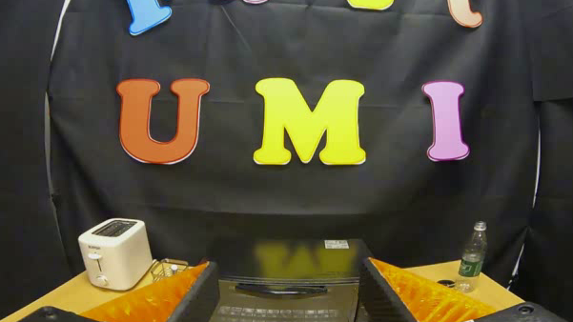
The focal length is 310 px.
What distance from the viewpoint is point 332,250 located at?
525 millimetres

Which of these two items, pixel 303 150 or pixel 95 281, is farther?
pixel 303 150

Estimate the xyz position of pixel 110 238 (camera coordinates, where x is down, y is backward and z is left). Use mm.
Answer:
(198, -558, 377)

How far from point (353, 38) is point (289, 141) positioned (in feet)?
1.35

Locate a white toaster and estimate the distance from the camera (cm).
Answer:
[113, 253], 54.4 cm

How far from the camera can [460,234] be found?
84.1 centimetres

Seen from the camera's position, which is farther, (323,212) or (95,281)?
(323,212)

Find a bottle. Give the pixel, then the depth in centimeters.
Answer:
(472,254), 54.7 centimeters

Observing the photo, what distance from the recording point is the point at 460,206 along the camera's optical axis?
2.785ft

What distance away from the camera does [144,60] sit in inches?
32.20

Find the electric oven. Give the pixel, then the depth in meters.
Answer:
(283, 298), 0.401 meters

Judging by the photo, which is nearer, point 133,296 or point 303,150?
point 133,296

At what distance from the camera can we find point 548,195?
0.71m

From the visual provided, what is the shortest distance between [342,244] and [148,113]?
0.67 metres

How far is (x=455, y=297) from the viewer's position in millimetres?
95

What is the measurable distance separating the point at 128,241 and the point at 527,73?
4.378 feet

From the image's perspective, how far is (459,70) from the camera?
82.8 cm

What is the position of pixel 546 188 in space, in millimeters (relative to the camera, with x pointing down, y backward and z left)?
(130, -725, -850)

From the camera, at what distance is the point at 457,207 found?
2.789 feet

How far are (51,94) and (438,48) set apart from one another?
4.132ft
